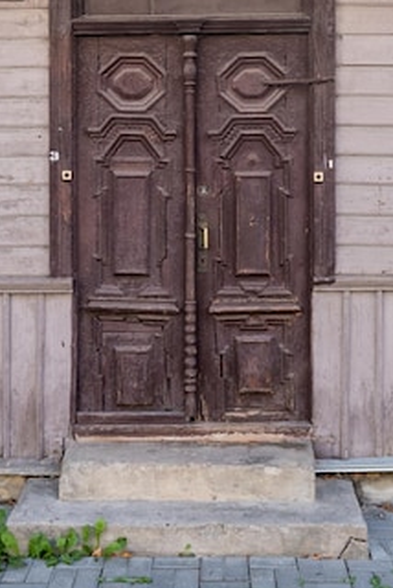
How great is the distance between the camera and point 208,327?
5.30 meters

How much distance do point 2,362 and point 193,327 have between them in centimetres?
109

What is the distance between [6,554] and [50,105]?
7.84 feet

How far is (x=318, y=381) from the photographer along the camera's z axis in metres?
5.17

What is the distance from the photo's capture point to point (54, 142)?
514cm

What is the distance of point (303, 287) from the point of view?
525cm

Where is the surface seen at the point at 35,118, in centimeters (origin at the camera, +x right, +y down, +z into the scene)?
(-91, -99, 513)

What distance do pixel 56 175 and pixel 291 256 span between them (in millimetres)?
1419

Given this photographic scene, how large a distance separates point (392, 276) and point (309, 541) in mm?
1547

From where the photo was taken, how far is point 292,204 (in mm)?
5217

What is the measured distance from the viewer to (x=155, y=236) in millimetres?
5252

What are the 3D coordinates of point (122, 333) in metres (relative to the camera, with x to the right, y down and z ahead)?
(-0.43, 0.22, 5.32)

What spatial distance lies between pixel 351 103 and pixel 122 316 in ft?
5.88

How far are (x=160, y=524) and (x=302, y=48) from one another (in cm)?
270

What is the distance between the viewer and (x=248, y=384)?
5.31 metres

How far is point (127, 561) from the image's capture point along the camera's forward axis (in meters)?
4.56

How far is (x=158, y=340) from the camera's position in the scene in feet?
17.4

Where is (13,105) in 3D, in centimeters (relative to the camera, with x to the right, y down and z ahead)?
(-103, -107, 513)
